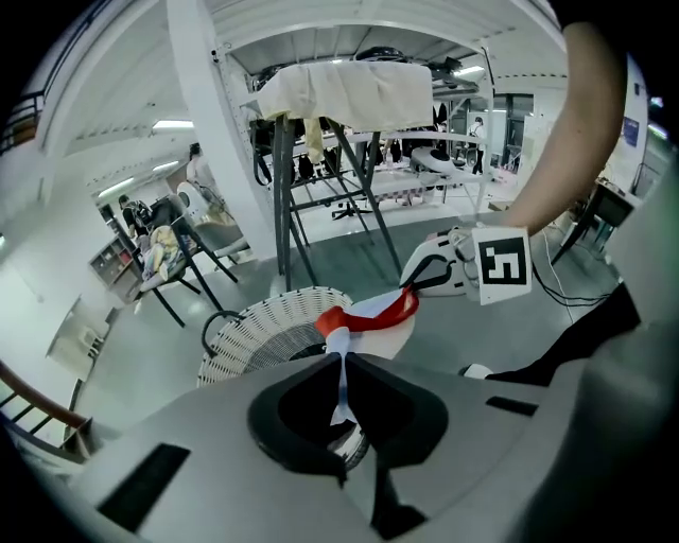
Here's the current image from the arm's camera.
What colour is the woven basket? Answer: White or cream
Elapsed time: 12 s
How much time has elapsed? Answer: 12 seconds have elapsed.
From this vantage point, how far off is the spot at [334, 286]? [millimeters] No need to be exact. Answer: around 944 millimeters
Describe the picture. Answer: A fisheye view of a large workspace shows black gripper jaws holding a red and white cloth near a woven basket, with a person's arm, chairs and a tall cloth-covered stand around it.
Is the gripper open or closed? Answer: The gripper is closed at its tips, pinching the cloth.
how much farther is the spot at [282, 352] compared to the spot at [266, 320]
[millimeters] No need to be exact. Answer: around 95 millimeters
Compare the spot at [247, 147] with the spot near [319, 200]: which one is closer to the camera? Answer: the spot near [319, 200]
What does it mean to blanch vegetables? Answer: Boil briefly, then chill in ice water
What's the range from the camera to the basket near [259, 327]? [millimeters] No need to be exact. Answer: around 400 millimeters
